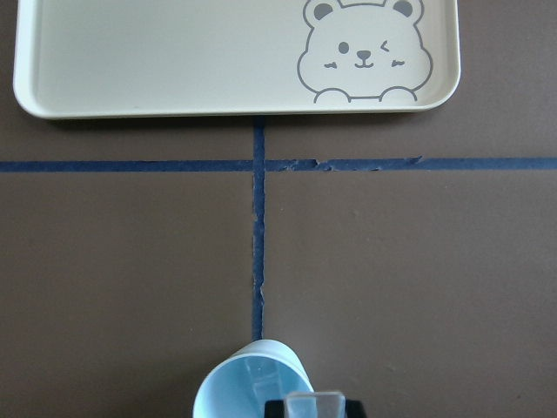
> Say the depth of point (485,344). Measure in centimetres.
31.7 centimetres
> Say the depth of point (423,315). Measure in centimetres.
32.2 centimetres
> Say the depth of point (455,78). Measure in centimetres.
32.5 centimetres
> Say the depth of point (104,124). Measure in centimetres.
35.3 centimetres
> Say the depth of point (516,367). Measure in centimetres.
31.4 centimetres
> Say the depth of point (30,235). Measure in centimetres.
34.8 centimetres
